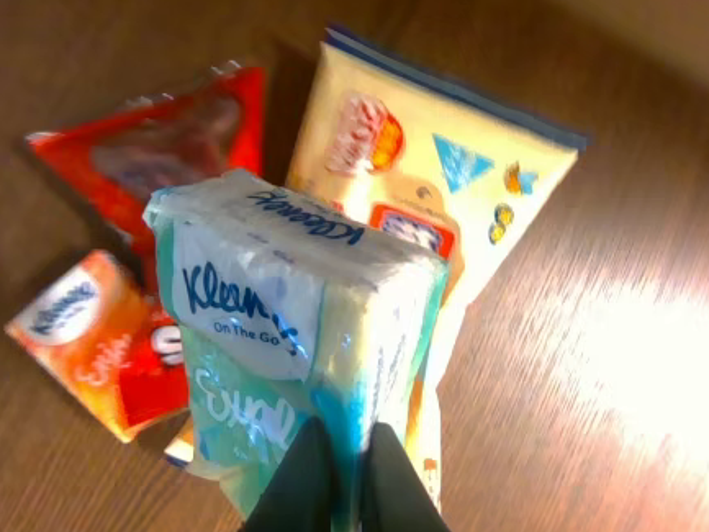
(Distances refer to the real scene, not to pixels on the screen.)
Operator: Between pixel (97, 238) and pixel (647, 48), how far is it?
Robot: 332 mm
Operator: Depth estimate for pixel (647, 48), please.
Robot: 319 mm
Operator: Depth of pixel (393, 97) from the viewer?
Robot: 250 mm
